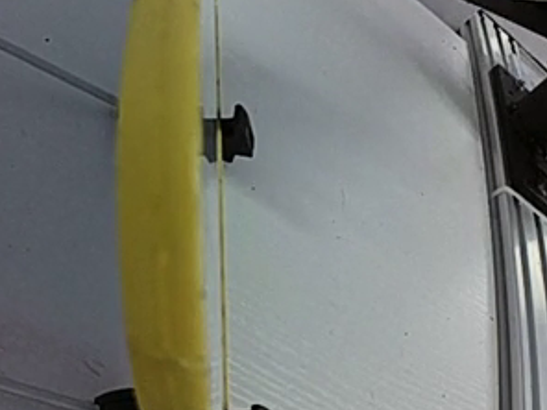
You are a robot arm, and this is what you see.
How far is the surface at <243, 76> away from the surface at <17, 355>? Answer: 23.4 cm.
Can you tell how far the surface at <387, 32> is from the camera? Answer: 56.3 cm.
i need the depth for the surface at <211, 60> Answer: 37.9 cm.
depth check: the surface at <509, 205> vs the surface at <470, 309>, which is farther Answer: The surface at <509, 205>.
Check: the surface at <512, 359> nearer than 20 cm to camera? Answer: No.
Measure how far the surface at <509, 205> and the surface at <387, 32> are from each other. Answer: 19.5 cm.
